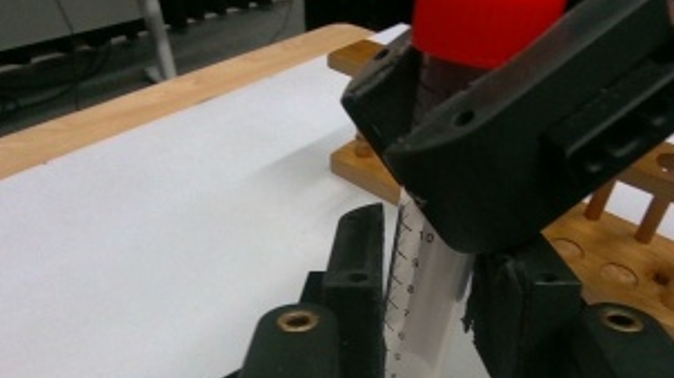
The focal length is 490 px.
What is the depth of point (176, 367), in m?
0.221
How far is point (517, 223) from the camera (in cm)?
7.3
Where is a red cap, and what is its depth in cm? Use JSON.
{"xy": [483, 10], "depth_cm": 6.3}
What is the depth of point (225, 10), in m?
2.238
